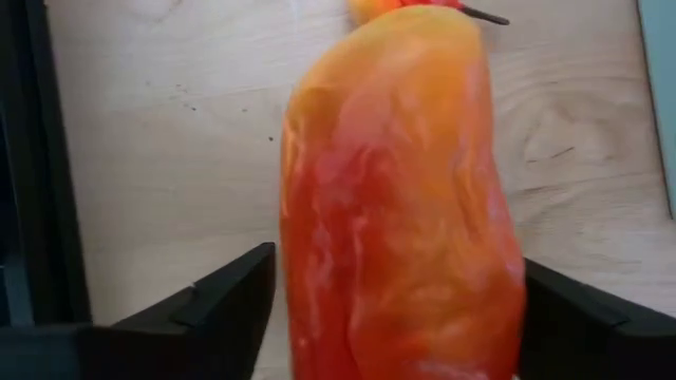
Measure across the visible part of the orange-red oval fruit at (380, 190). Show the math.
True size ≈ 5.3 cm
Endpoints: (280, 190), (502, 190)
Size in pixels = 502 − 280 = 222 px
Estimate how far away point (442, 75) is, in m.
0.08
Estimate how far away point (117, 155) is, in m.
0.12
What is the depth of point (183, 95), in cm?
12.0
